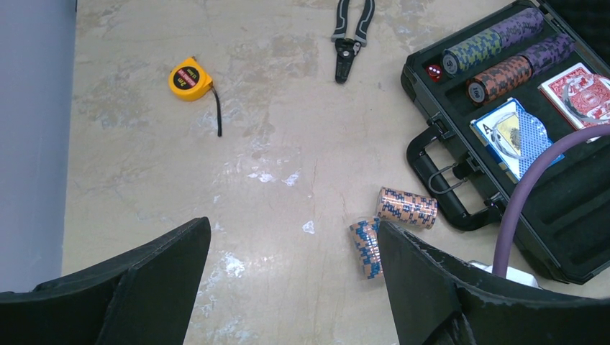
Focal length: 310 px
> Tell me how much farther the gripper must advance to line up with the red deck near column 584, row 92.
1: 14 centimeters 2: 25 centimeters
2
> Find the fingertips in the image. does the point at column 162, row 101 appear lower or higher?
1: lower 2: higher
2
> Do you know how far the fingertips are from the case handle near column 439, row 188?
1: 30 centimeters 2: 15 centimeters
1
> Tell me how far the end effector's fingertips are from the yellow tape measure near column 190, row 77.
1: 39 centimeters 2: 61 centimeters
1
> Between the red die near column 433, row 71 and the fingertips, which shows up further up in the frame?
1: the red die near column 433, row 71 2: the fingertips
1
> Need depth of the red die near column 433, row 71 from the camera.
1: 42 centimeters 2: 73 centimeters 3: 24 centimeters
1
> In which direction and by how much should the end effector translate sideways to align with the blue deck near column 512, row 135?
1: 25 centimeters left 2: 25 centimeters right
2
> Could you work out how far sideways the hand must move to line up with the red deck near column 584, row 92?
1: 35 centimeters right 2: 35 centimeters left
1
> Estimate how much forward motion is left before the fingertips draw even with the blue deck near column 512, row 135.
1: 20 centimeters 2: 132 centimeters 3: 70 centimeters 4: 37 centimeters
1
